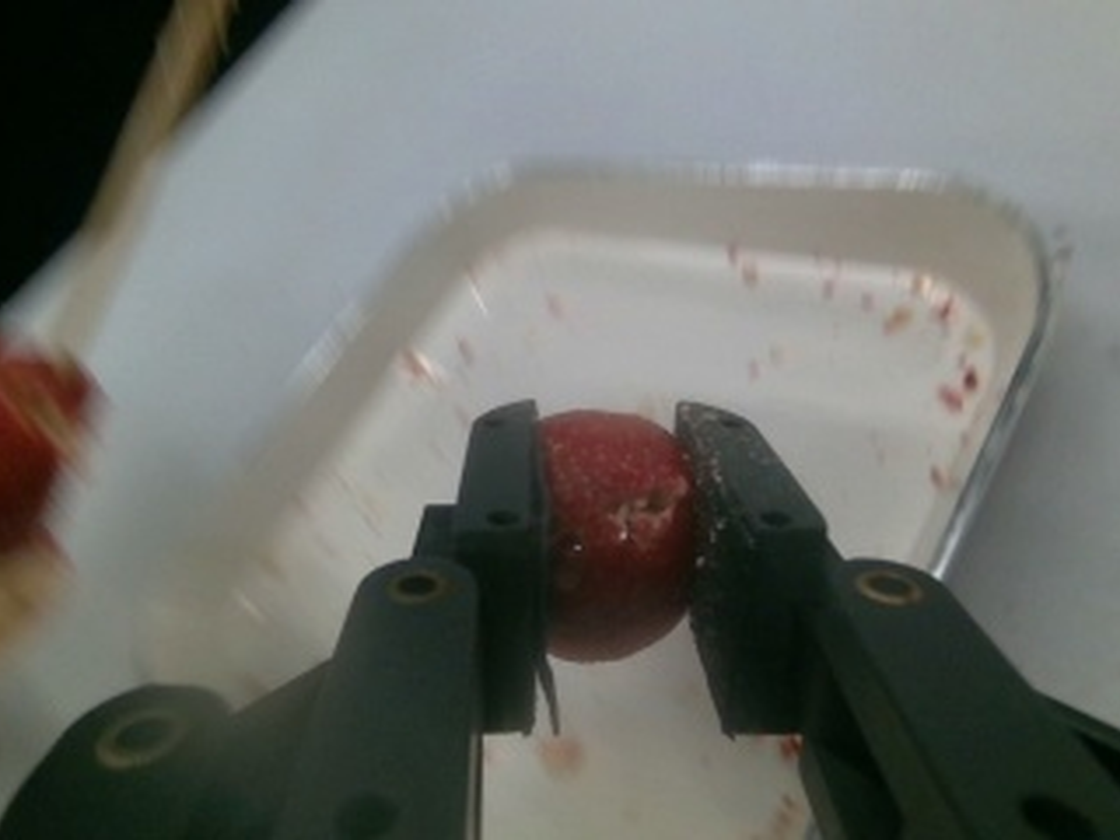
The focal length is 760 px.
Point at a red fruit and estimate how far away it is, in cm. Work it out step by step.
Pixel: (617, 477)
Edges: (613, 413), (625, 657)
Size in the image = √((625 - 613)² + (657 - 413)²) = 244 px
Actual size ≈ 2.9 cm
Distance from the camera = focal length × actual size / size in the image = 760 × 2.9 / 244 = 9.0 cm
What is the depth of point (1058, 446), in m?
0.11
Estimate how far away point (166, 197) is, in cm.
40.3
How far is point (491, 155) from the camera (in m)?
0.25
